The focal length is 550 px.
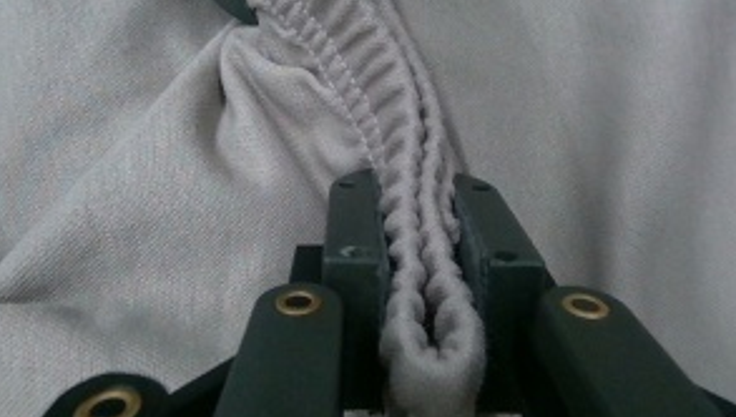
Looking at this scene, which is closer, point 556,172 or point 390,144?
point 390,144

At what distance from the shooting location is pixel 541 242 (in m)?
0.115

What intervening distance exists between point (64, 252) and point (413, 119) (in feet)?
0.230

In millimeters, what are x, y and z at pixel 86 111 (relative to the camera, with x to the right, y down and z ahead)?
(-64, -22, 121)

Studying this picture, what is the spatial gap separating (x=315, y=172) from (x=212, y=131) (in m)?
0.025

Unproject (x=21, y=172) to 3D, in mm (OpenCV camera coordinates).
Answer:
(-75, -8, 115)

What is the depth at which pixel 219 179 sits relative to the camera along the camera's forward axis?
10.5 cm

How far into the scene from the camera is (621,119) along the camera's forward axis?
0.406ft

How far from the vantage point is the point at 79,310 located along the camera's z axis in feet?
0.336

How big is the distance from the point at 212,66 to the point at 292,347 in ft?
0.266

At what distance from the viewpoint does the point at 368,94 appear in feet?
0.330

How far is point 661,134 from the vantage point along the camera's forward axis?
4.80 inches

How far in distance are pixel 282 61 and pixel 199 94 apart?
20mm

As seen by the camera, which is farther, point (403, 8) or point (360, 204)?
point (403, 8)

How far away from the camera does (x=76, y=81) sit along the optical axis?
4.83 inches

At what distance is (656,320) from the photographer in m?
0.112

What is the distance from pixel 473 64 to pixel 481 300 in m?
0.073

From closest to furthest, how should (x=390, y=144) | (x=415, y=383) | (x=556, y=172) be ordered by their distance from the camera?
1. (x=415, y=383)
2. (x=390, y=144)
3. (x=556, y=172)

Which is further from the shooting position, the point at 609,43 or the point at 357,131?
the point at 609,43

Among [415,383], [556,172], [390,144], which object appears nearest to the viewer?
[415,383]

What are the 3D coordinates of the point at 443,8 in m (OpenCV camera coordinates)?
(0.019, -0.051, 0.136)

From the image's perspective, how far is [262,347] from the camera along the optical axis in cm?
6.2

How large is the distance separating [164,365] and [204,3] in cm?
9.5
